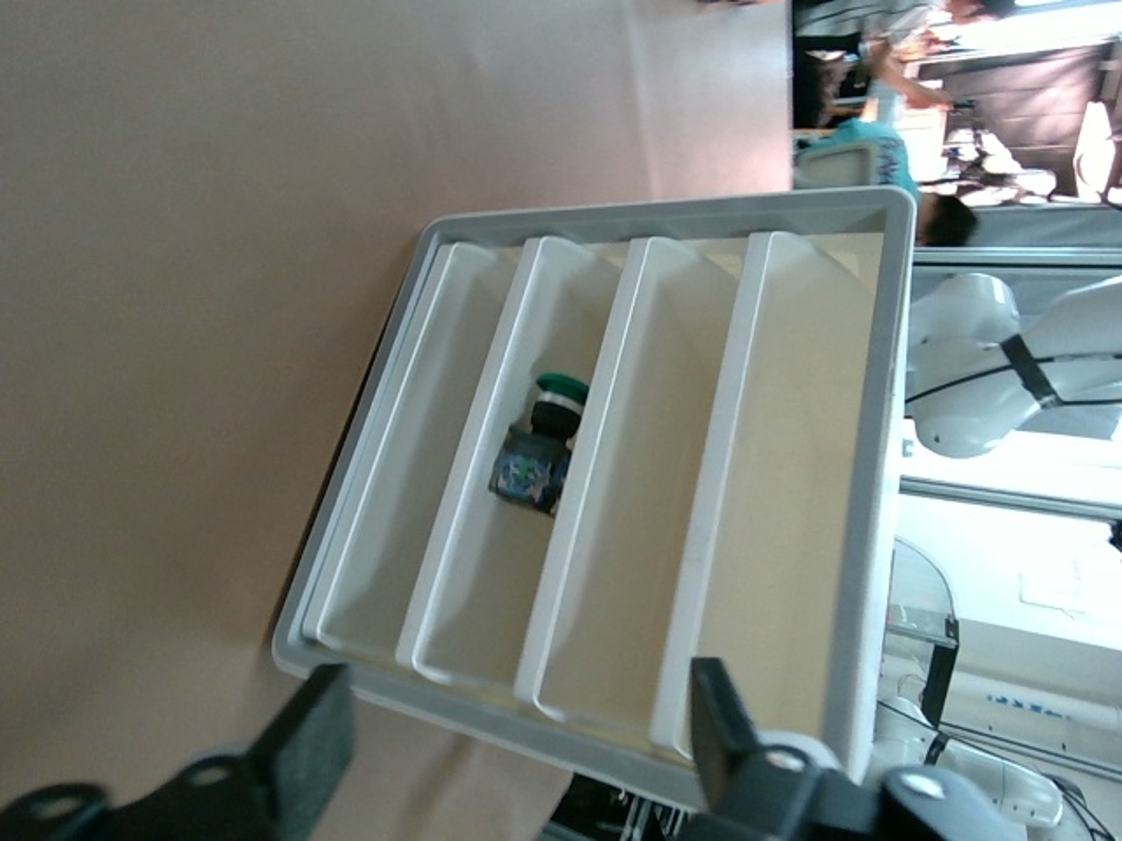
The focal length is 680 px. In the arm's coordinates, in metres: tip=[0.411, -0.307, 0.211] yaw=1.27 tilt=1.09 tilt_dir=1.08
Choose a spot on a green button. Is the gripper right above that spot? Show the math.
Green button: at (542, 445)
Going straight down, the gripper lands at: (42, 530)
Gap right in the picture ≈ 0.195 m
Gap up in the picture ≈ -0.003 m
Picture right, in the arm's axes = (cos(yaw), sin(yaw)) = (cos(1.27), sin(1.27)) = (0.296, 0.955)
Picture up, in the arm's axes = (-sin(yaw), cos(yaw)) = (-0.955, 0.296)
Move = gap right × picture right + gap up × picture up = 0.195 × (0.296, 0.955) + (-0.003) × (-0.955, 0.296) = (0.061, 0.185) m
Target = tip + move = (0.411, -0.307) + (0.061, 0.185) = (0.472, -0.122) m
Length of the move = √(0.061² + 0.185²) = 0.195 m
Lined up (within 0.02 m)? 0.195 ≥ 0.02, so no
